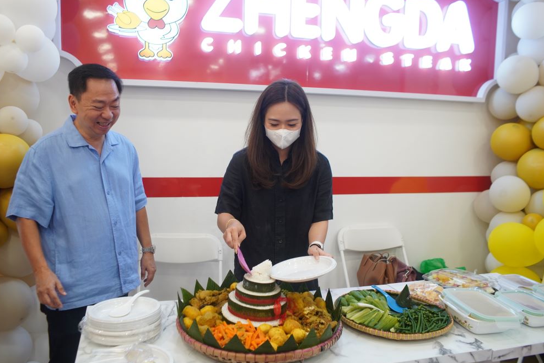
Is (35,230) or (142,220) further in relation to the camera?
(142,220)

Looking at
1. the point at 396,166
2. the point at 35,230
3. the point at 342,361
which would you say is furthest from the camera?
the point at 396,166

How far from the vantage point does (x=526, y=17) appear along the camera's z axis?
3.08 m

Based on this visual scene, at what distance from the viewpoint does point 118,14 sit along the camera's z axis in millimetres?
2711

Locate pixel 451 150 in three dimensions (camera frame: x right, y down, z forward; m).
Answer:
(1.61, -0.28, 3.60)

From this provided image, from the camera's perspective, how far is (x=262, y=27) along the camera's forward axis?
2.98 meters

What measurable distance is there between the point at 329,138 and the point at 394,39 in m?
0.96

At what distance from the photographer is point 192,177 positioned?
300 cm

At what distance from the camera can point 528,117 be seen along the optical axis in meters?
3.17

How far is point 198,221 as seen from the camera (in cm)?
304

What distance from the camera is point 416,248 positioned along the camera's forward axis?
362 centimetres

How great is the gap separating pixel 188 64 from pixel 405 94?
70.3 inches

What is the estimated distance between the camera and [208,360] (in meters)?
1.33

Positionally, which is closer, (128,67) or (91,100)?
(91,100)

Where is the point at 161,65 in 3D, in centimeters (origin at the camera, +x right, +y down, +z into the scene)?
(-79, -83, 282)

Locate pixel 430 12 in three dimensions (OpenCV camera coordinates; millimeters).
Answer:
(1328, -1415, 3334)

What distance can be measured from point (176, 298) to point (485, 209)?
276 cm

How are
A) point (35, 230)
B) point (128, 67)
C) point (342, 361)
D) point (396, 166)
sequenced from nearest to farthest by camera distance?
point (342, 361) < point (35, 230) < point (128, 67) < point (396, 166)

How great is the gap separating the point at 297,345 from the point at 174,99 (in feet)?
7.01

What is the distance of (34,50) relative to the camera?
6.98 ft

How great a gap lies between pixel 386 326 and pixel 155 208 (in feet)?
6.49

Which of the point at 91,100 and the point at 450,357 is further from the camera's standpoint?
the point at 91,100

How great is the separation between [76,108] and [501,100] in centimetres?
329
